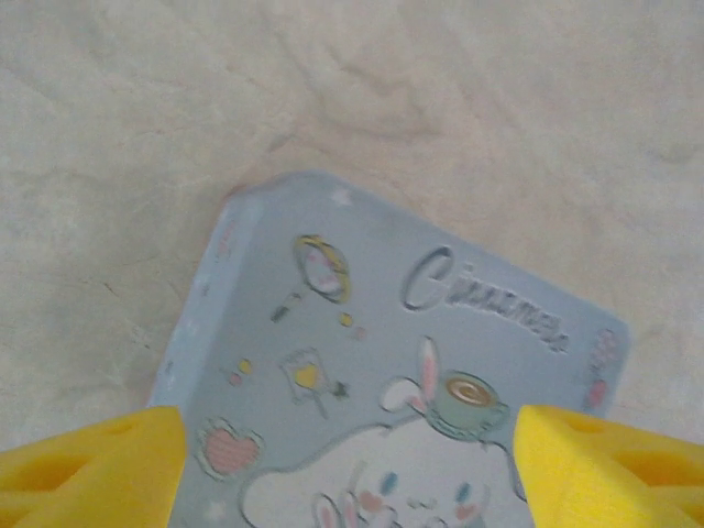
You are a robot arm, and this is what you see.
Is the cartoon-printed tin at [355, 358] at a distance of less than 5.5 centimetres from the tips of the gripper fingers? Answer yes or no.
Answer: yes
